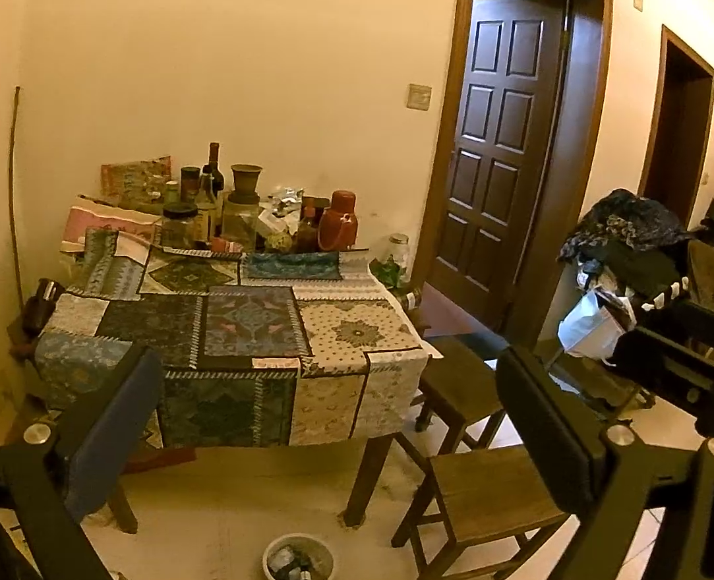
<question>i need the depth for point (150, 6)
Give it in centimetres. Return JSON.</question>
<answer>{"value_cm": 90.0}</answer>
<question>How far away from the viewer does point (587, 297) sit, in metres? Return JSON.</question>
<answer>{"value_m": 1.605}</answer>
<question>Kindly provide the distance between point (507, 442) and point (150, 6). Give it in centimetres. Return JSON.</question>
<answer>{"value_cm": 207.5}</answer>
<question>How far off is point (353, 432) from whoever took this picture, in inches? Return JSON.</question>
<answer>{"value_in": 33.2}</answer>
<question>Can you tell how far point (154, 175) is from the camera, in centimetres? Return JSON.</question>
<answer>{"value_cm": 115.2}</answer>
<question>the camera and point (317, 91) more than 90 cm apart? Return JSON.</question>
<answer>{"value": true}</answer>
